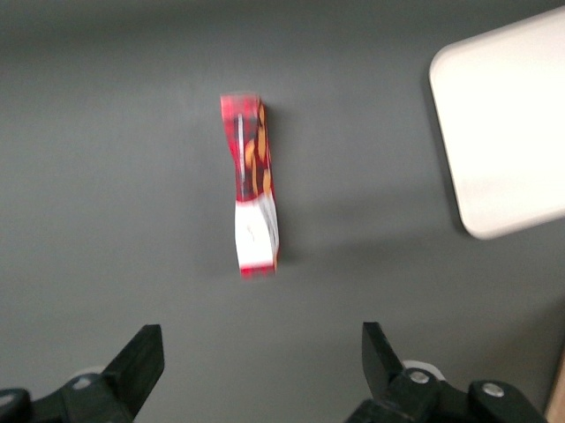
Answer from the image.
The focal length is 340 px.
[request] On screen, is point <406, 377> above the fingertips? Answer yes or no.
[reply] no
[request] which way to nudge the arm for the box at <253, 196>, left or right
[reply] left
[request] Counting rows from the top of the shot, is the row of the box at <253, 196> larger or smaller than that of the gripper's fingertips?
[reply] smaller
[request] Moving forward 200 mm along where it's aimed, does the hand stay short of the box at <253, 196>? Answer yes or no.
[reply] yes
